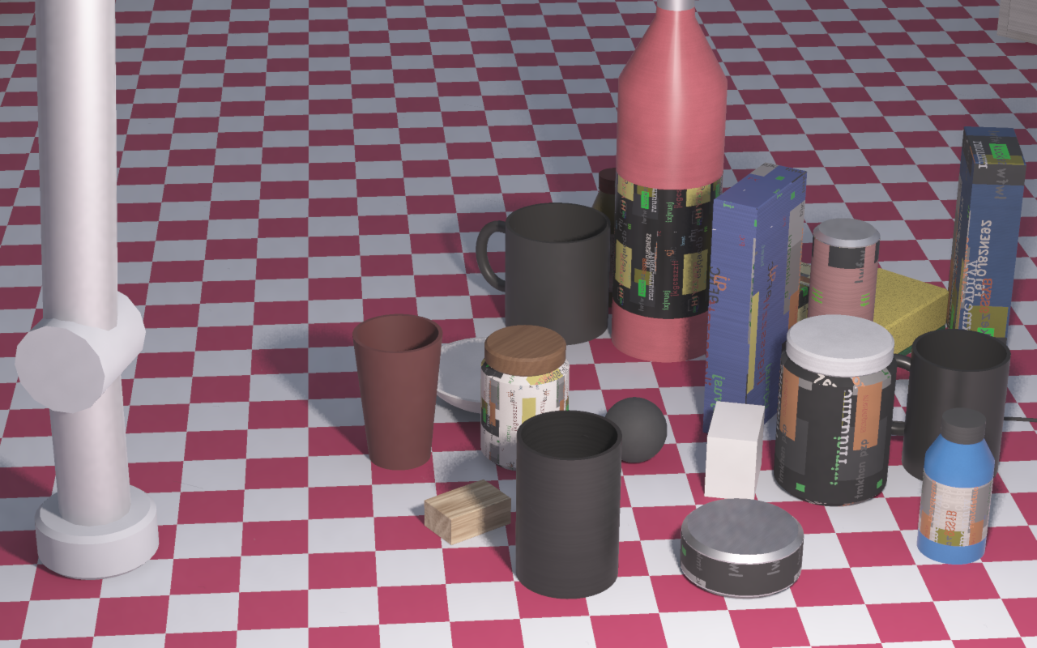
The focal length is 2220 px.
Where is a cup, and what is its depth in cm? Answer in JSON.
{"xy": [398, 387], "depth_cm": 164.5}
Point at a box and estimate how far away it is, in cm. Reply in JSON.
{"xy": [753, 287], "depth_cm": 166.7}
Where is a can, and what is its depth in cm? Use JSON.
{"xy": [741, 548], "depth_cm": 151.6}
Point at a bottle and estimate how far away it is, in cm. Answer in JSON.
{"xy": [667, 188], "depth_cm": 178.4}
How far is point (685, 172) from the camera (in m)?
1.779
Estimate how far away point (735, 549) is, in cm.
151.5
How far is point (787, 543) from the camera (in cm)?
152.4
